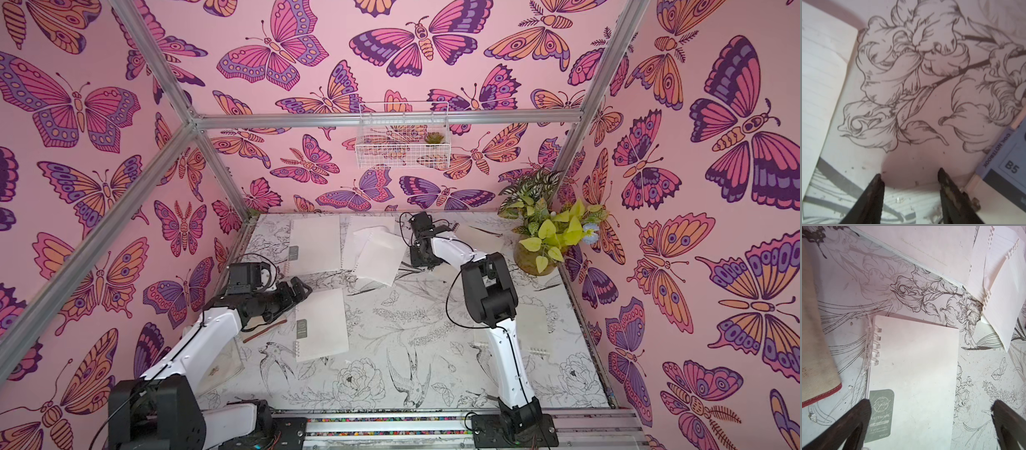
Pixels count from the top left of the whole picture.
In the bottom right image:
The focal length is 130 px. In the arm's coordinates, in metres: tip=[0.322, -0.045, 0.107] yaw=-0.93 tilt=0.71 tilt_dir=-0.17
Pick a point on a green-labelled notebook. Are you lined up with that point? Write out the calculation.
Green-labelled notebook: at (914, 361)
Where the gripper would land if lowered straight down: (896, 374)
Error right in the image ≈ 0.027 m
Error up in the image ≈ 0.015 m
Image right, in the arm's axes = (cos(yaw), sin(yaw)) = (cos(-0.93), sin(-0.93)) = (0.598, -0.802)
Image up, in the arm's axes = (-sin(yaw), cos(yaw)) = (0.802, 0.598)
Move = error right × image right + error up × image up = 0.027 × (0.598, -0.802) + 0.015 × (0.802, 0.598) = (0.028, -0.013) m
Target = tip + move = (0.322, -0.045) + (0.028, -0.013) = (0.350, -0.058) m
Distance to move = √(0.028² + (-0.013)²) = 0.031 m
Lined up (within 0.02 m)? 0.031 ≥ 0.02, so no
